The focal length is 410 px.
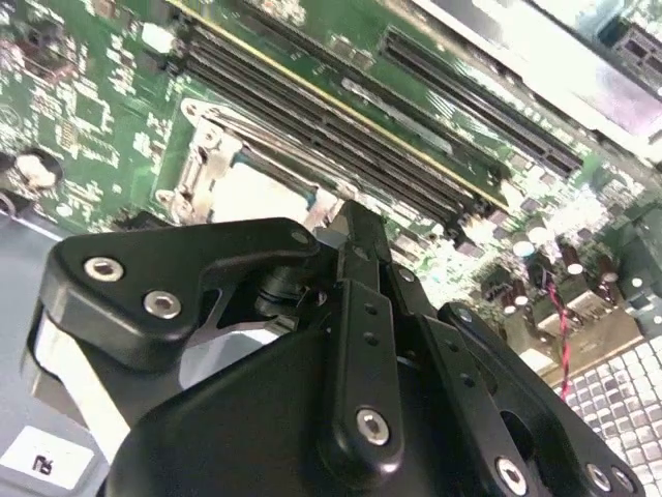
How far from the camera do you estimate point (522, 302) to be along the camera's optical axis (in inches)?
8.01

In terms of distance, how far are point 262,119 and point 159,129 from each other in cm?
5.3

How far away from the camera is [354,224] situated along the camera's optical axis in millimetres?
141

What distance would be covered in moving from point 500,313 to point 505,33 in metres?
0.17

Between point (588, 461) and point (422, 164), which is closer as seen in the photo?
point (588, 461)

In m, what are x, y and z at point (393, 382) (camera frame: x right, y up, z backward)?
(0.012, -0.025, -0.076)

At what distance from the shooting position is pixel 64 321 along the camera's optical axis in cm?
7.0

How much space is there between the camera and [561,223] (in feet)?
0.61

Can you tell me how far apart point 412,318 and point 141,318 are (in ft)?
0.21

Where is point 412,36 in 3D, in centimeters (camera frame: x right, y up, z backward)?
(3.0, 7.7, -15.0)

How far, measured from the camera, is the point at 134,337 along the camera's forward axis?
0.07m

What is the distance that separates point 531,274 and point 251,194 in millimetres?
141

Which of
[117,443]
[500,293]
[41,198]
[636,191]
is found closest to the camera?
[117,443]

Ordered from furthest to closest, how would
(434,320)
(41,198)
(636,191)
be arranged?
(41,198) → (636,191) → (434,320)

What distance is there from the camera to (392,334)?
0.09 metres

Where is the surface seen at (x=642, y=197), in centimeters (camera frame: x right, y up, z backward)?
(13.3, 2.0, -17.1)

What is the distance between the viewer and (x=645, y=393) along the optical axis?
6.40 inches

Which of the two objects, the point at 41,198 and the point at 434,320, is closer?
the point at 434,320

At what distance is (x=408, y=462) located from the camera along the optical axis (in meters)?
0.07

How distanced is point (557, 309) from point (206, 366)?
0.19m

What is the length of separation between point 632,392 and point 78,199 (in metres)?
0.29

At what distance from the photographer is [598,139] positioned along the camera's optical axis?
0.306 ft

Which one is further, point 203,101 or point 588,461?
point 203,101
